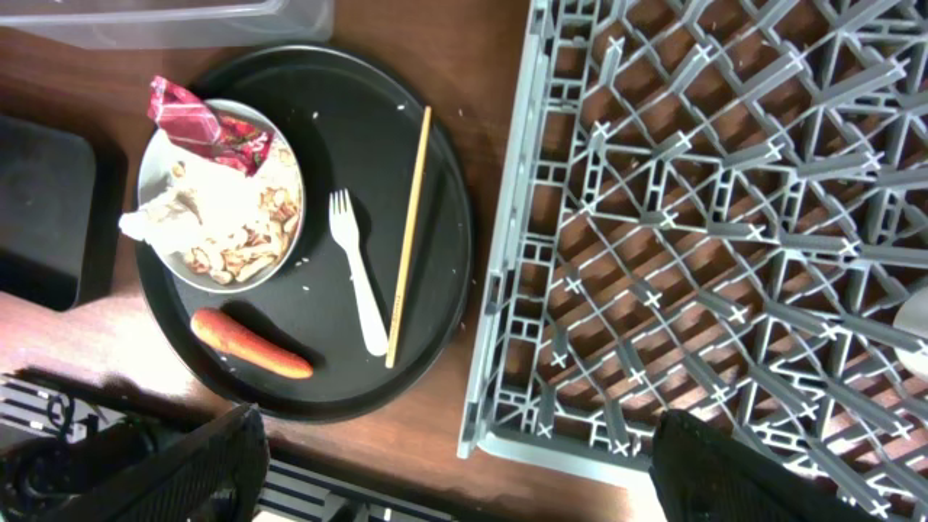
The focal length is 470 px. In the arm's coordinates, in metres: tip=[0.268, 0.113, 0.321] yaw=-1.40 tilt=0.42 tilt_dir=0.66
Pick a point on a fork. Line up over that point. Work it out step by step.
Fork: pixel (342, 224)
Where the gripper would land: (538, 278)
Error right in the image ~ -0.182 m
Error up in the image ~ 0.046 m
Image right, in the arm's axes = (cos(yaw), sin(yaw)) = (cos(-1.40), sin(-1.40)) = (0.170, -0.985)
Image up, in the arm's axes = (-sin(yaw), cos(yaw)) = (0.985, 0.170)
Move = error right * image right + error up * image up = -0.182 * (0.170, -0.985) + 0.046 * (0.985, 0.170) = (0.014, 0.187) m
Goal = tip + move = (0.268, 0.113) + (0.014, 0.187) = (0.282, 0.300) m
Distance to move = sqrt(0.014**2 + 0.187**2) = 0.188 m
Lined up before moving (within 0.02 m)? 0.188 >= 0.02, so no
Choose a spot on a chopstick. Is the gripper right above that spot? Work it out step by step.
Chopstick: pixel (427, 116)
Where the gripper would land: (538, 278)
Error right in the image ~ -0.095 m
Error up in the image ~ 0.137 m
Image right, in the arm's axes = (cos(yaw), sin(yaw)) = (cos(-1.40), sin(-1.40)) = (0.170, -0.985)
Image up, in the arm's axes = (-sin(yaw), cos(yaw)) = (0.985, 0.170)
Move = error right * image right + error up * image up = -0.095 * (0.170, -0.985) + 0.137 * (0.985, 0.170) = (0.119, 0.117) m
Goal = tip + move = (0.268, 0.113) + (0.119, 0.117) = (0.387, 0.230) m
Distance to move = sqrt(0.119**2 + 0.117**2) = 0.167 m
Lined up (within 0.02 m)? 0.167 >= 0.02, so no
